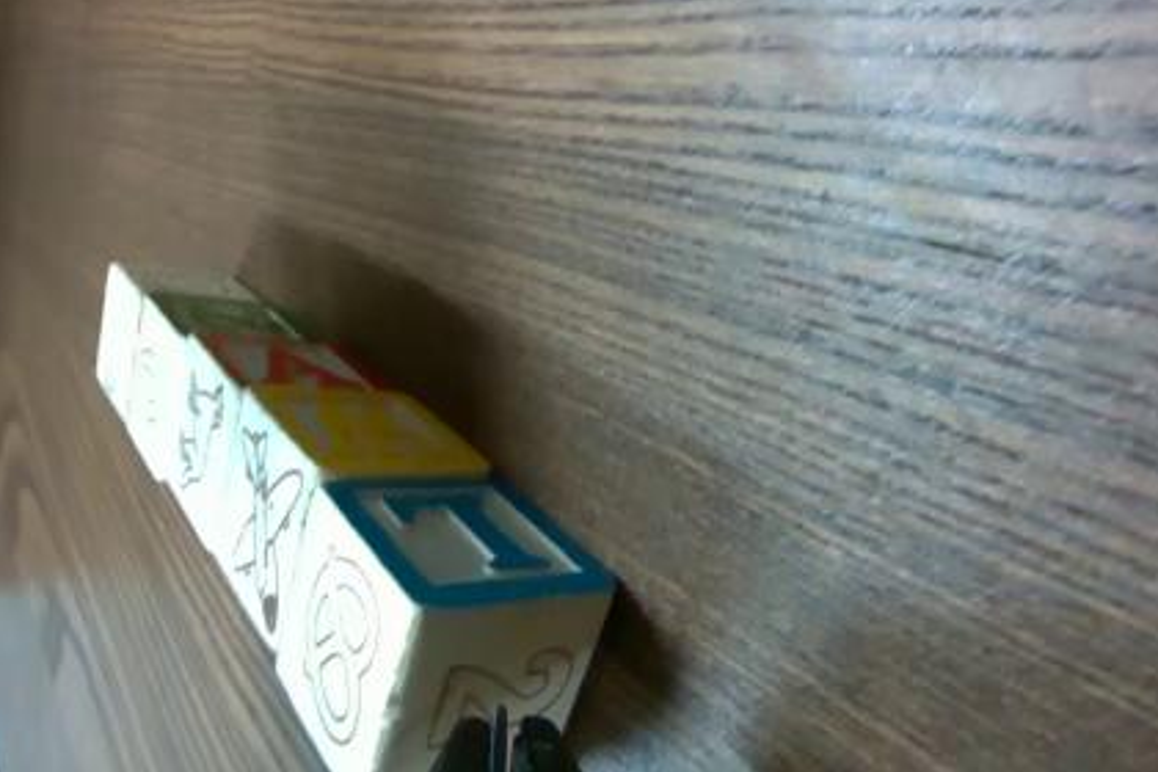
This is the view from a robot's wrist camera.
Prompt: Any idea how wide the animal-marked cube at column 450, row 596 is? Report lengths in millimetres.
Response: 43 mm

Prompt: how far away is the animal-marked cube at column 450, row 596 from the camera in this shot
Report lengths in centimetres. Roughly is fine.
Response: 10 cm

